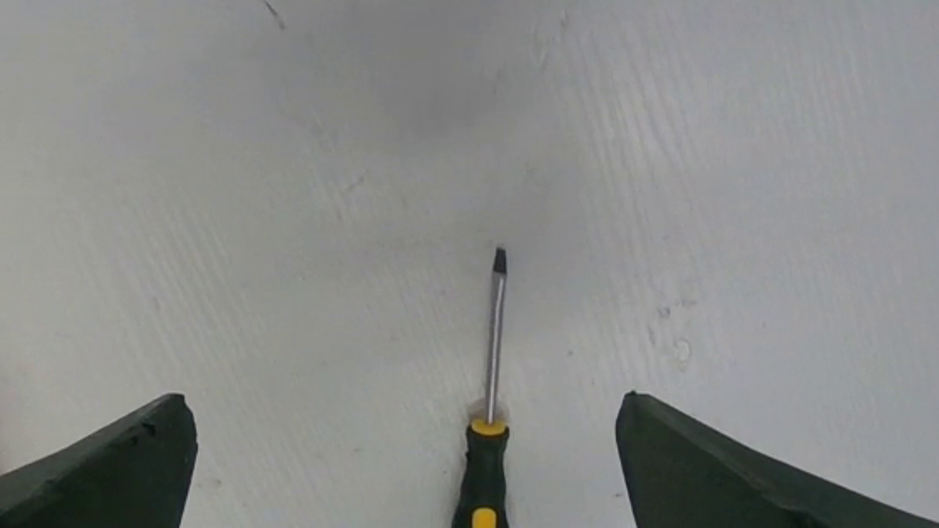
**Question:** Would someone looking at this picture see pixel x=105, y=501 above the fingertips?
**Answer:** no

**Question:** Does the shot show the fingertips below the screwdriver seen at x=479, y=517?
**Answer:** no

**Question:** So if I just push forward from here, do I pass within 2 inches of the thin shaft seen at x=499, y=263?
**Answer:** no

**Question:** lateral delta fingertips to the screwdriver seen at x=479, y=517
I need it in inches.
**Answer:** 1.1 inches right

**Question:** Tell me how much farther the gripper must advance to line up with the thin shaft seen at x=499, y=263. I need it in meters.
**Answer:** 0.119 meters

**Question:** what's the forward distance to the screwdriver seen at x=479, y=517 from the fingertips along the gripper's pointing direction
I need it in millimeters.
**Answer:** 48 millimeters

